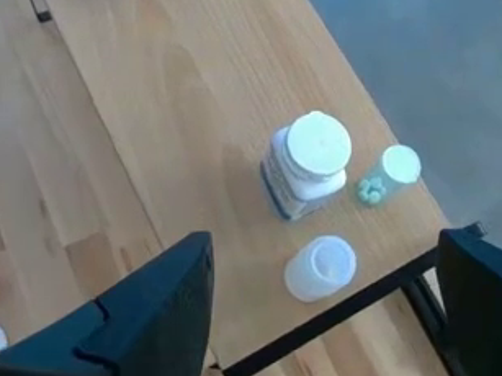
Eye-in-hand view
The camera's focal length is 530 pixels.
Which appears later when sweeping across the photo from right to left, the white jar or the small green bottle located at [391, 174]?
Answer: The white jar.
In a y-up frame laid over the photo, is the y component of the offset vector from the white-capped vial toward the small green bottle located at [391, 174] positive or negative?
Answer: Positive.
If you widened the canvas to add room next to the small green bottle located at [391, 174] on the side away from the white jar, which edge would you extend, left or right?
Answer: Right.
